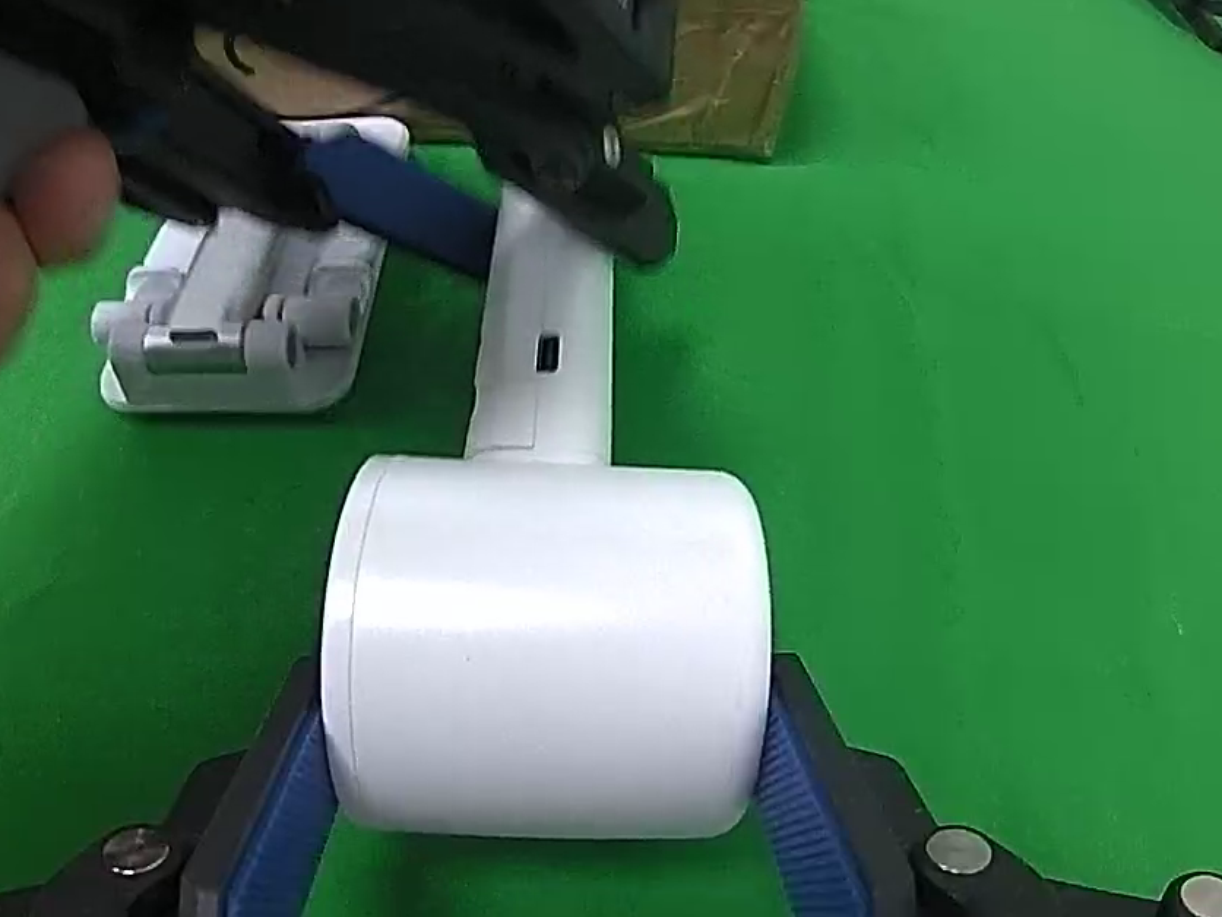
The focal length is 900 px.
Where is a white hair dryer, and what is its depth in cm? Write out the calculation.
Location: (547, 639)
Edge pixels: (342, 510), (761, 527)
Apparent span = √((761 - 342)² + (527 - 510)²) = 419 px
True span ≈ 5.4 cm
Depth = focal length × true span / apparent span = 900 × 5.4 / 419 = 11.6 cm
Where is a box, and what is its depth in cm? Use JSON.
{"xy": [737, 10], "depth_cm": 22.2}
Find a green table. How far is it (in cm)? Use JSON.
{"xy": [1059, 376], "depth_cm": 20.7}
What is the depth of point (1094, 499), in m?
0.18
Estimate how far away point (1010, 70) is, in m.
0.30
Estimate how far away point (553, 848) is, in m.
0.14
